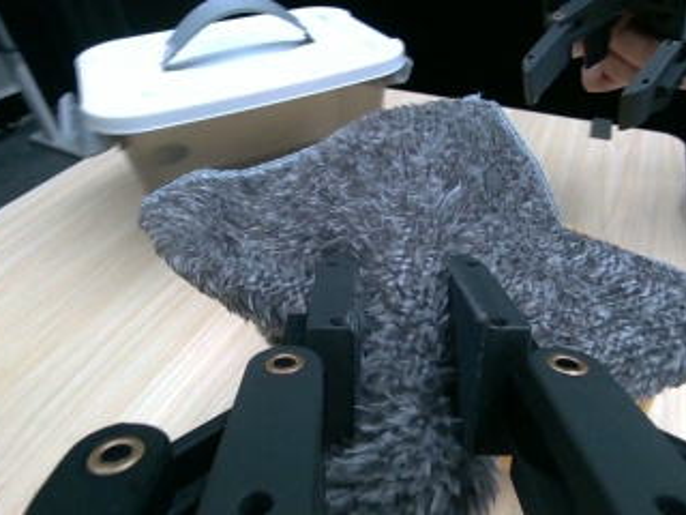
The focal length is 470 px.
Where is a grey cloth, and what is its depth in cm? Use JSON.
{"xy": [416, 189], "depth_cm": 14.3}
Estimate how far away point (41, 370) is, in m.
0.312
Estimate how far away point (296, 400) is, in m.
0.062
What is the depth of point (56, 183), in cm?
48.7
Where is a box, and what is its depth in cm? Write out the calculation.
Position in the image: (256, 91)
Edges: (84, 122), (403, 48)
Size in pixels = sqrt((403 - 84)^2 + (122 - 48)^2) = 327 px
Actual size: about 23.1 cm
Distance = focal length * actual size / size in pixels = 470 * 23.1 / 327 = 33.2 cm
